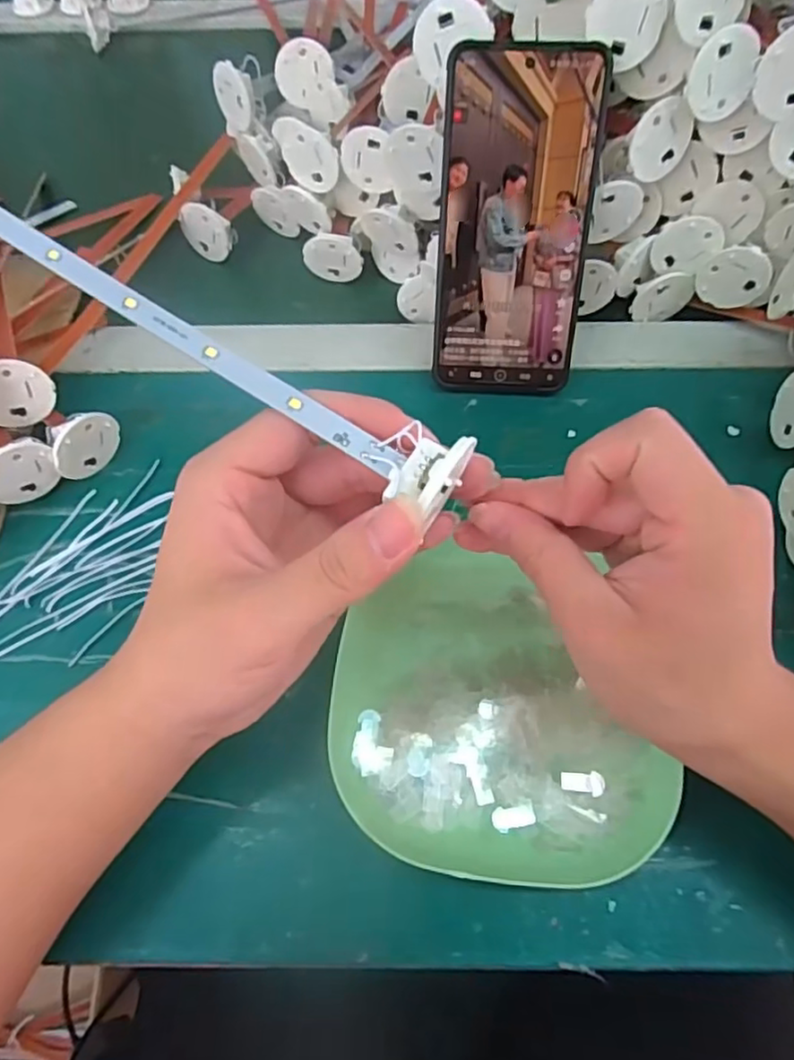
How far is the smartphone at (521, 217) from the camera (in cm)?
33.6
